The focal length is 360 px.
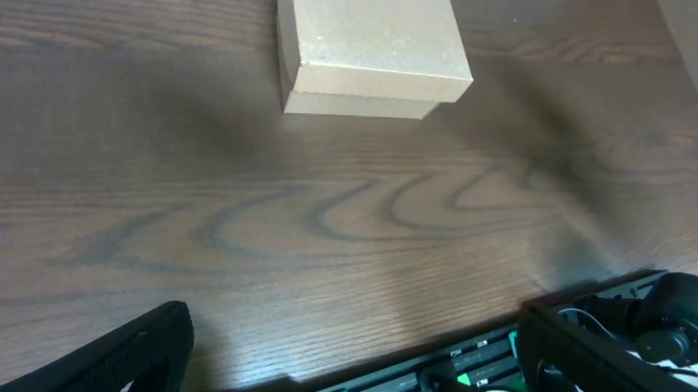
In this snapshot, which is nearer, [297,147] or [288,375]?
[288,375]

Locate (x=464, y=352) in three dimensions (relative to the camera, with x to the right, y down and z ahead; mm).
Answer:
(130, 180, 407)

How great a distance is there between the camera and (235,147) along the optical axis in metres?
0.393

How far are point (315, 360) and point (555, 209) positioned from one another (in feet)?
1.355

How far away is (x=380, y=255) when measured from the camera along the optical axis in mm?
420

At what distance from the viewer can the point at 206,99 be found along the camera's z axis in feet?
1.298

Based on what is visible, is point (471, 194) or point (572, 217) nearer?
point (471, 194)

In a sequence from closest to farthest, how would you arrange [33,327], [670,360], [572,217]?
[33,327] < [670,360] < [572,217]

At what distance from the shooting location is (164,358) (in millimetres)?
84

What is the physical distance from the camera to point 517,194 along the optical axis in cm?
51.5

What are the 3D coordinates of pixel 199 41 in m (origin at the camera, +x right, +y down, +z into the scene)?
(-0.178, -0.181, 0.409)

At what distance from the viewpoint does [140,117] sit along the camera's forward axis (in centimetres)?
36.7

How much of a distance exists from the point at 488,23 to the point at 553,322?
2.051 feet

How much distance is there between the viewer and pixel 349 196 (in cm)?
42.5

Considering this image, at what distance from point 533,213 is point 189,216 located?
0.460 meters

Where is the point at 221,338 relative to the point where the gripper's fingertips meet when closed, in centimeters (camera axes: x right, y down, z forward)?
(-12.5, 10.4, 24.8)

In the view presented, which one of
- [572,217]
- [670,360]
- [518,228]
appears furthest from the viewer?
[572,217]

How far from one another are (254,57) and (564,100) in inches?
20.21

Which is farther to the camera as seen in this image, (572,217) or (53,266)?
(572,217)

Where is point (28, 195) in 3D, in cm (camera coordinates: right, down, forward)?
(-29.4, -0.1, 31.9)

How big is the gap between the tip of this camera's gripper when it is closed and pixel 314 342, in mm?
303

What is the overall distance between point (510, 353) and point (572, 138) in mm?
372

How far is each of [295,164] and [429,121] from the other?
0.204 m

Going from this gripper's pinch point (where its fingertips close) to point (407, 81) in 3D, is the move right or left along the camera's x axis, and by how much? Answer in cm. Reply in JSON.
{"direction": "right", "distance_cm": 6.0}

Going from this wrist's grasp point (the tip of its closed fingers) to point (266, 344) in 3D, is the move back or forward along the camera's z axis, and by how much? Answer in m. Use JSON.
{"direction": "forward", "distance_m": 0.260}

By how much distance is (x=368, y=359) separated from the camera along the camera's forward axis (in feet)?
1.263

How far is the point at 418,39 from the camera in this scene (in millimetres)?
381
